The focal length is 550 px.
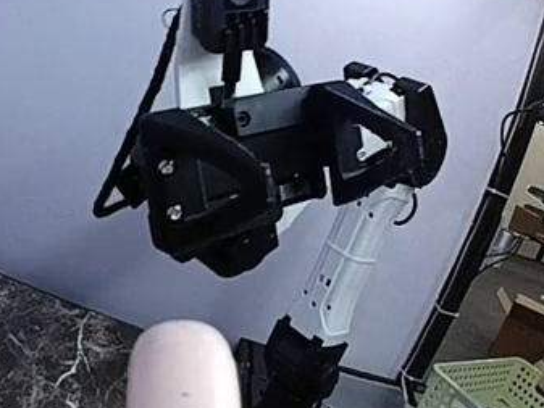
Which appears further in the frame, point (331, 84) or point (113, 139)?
point (113, 139)

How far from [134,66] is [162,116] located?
1.808 ft

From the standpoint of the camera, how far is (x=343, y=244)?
0.59m

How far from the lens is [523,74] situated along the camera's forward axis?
79.5cm

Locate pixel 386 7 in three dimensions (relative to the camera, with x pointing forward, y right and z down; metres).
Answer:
(0.762, 0.173, -0.280)

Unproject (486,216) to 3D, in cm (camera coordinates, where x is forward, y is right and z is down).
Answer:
(83.0, 33.8, 2.4)

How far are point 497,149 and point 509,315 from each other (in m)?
3.09

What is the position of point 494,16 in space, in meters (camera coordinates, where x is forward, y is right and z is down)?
(0.772, 0.349, -0.274)

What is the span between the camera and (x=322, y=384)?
0.60 meters

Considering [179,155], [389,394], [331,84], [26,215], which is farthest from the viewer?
[389,394]

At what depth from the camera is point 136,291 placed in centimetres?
85.3

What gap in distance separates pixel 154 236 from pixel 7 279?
1.908ft

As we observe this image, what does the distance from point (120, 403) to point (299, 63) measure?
513mm

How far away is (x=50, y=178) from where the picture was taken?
0.80 metres

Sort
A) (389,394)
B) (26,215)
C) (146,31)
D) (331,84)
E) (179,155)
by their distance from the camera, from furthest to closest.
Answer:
(389,394) → (26,215) → (146,31) → (331,84) → (179,155)

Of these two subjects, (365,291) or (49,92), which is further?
(365,291)

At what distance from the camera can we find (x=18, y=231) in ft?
2.66

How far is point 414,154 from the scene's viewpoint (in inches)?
9.35

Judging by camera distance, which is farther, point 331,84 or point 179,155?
point 331,84

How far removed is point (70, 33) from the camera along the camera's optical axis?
2.445ft

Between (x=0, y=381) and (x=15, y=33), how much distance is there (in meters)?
0.51

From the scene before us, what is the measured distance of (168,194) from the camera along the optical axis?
25.7cm

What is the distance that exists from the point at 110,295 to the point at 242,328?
21.8cm
